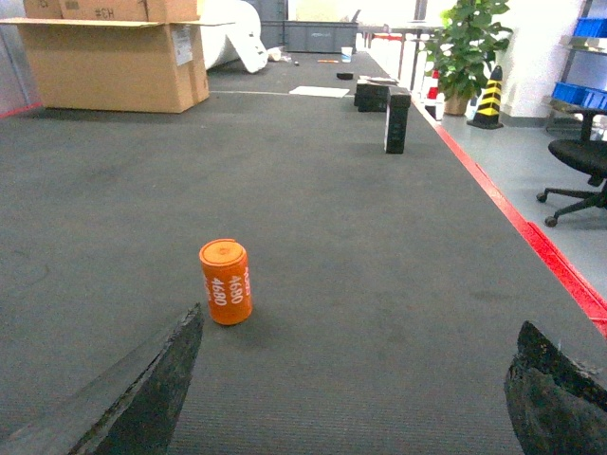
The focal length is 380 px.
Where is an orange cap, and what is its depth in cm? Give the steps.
Location: (227, 282)
Edge pixels: (220, 239), (235, 323)
Size in pixels = √((235 - 220)² + (323 - 239)²) = 85 px
Real size ≈ 8.9 cm
Depth = focal length · real size / size in pixels = 380 · 8.9 / 85 = 39.8 cm
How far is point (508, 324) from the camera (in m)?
0.41
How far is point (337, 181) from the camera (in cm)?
74.6
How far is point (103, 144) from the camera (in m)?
0.91
